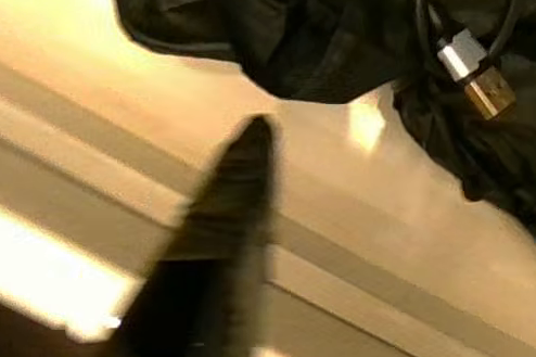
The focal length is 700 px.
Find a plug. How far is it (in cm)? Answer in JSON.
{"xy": [487, 91], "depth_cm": 21.8}
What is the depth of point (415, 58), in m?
0.22
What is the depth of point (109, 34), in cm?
27.3
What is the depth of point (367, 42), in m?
0.22
